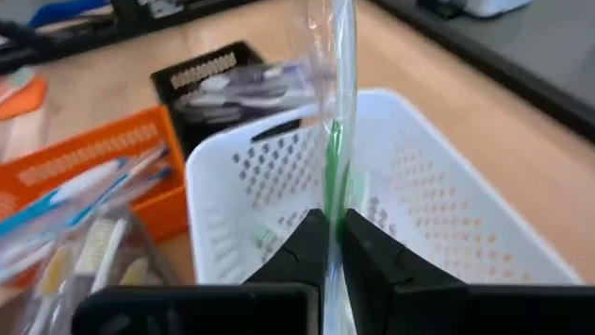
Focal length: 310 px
Checking the small black bin at (219, 78) against the spot at (171, 216), the one with less depth is the spot at (171, 216).
Between the orange basket at (82, 159) and the white basket at (440, 215), the one more in the foreground is the white basket.
The spot at (237, 53) has a depth from the camera of 34.9 cm.
The distance between the camera and the spot at (521, 195) comes out to 23.8 cm.
Measured from the camera, the spot at (553, 267) is 12.5 cm away.
The distance from the camera to the spot at (205, 253) is 15.0 cm.
